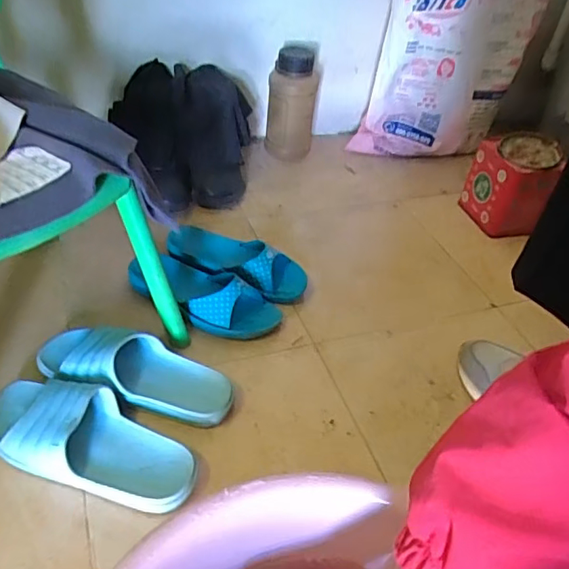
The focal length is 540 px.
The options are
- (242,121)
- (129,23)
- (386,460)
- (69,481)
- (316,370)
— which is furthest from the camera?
(129,23)

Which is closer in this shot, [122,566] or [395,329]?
[122,566]

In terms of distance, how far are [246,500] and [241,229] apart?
55.3cm

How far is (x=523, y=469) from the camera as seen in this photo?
304 millimetres

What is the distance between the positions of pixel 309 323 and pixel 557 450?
1.524 ft

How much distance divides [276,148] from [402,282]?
0.398 metres

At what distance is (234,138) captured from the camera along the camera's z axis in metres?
0.962

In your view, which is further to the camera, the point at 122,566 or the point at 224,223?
the point at 224,223

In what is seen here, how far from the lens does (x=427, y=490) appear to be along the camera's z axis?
33.0 cm

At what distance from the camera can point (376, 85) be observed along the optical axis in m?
1.067

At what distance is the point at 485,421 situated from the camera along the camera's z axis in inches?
13.07

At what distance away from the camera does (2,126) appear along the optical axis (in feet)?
1.807

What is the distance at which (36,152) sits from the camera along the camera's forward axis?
521 mm

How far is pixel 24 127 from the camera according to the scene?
21.82 inches

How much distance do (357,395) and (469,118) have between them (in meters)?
0.741

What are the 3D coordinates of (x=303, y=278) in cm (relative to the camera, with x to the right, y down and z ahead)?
(2.8, -0.8, 79.5)

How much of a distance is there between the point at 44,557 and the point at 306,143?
0.830 metres

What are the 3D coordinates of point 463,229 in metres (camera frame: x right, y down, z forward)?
(0.317, -0.097, 0.959)

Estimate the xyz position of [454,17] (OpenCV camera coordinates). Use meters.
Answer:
(0.313, -0.491, 0.998)

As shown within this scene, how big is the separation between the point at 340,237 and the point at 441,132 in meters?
0.402

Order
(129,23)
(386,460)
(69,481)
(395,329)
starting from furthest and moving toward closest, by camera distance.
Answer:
(129,23), (395,329), (386,460), (69,481)

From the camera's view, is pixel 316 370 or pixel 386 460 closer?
pixel 386 460

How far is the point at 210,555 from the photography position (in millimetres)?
401
